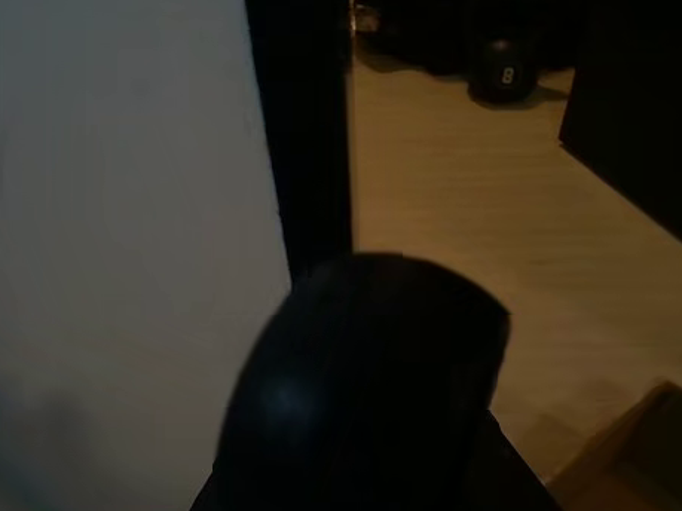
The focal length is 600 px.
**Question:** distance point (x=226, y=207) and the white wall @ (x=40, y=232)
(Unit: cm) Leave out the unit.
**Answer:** 8.7

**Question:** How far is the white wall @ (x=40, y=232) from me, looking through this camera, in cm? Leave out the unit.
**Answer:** 26.6

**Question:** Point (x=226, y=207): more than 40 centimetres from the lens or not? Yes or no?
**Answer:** no

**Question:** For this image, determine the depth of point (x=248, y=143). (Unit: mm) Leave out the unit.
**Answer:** 239

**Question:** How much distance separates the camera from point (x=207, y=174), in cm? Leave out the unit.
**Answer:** 24.8

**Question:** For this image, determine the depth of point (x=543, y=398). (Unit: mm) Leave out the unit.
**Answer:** 853

